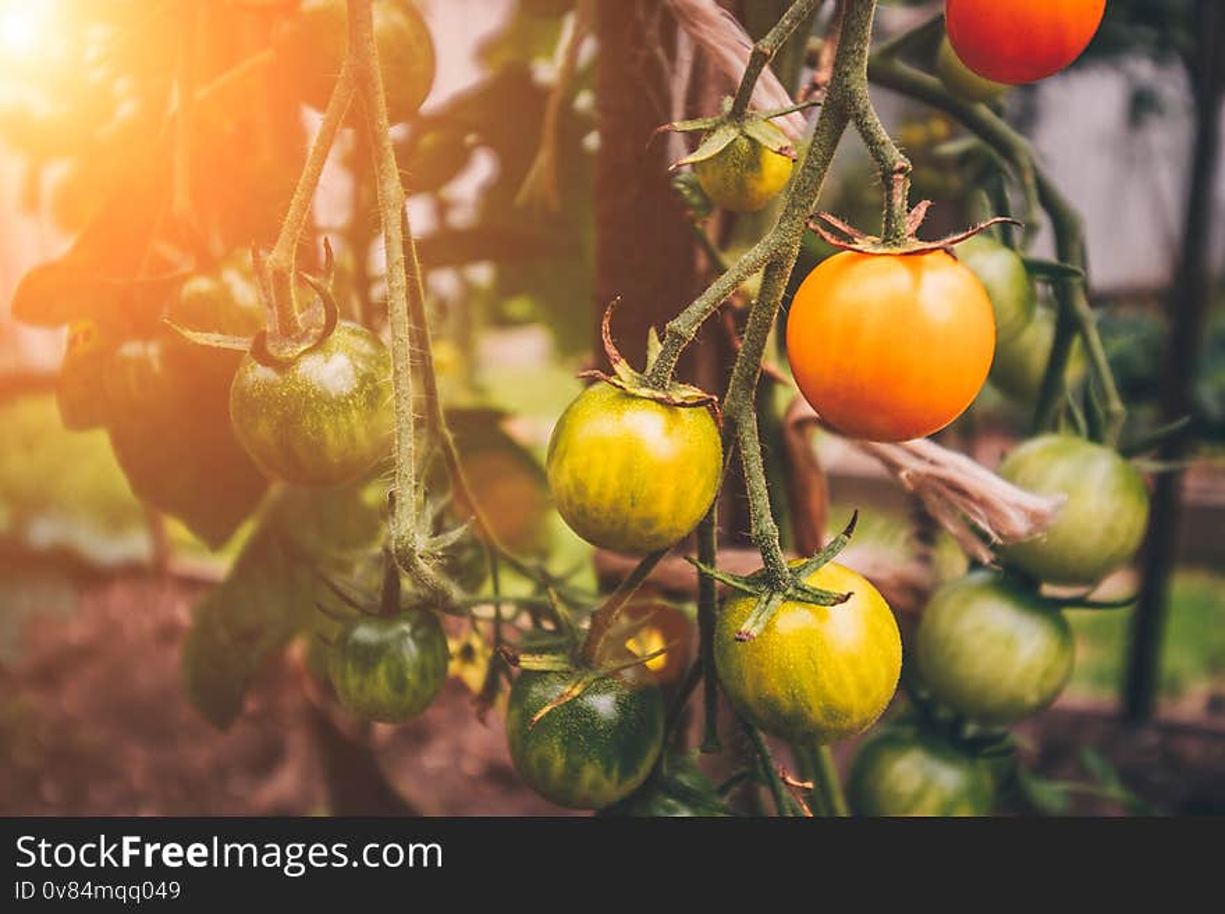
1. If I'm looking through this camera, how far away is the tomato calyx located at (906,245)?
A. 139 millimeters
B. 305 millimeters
B
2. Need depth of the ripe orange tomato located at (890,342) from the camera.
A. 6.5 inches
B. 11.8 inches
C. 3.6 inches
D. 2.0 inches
B
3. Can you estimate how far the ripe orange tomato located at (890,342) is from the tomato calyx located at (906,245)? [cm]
2.0 centimeters
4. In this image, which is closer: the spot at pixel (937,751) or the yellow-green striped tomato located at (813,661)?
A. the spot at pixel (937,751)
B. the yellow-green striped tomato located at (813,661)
B
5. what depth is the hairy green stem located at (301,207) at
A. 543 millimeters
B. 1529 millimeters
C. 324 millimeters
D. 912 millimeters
C
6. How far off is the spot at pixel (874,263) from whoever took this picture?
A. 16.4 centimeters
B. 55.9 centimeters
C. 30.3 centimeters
C
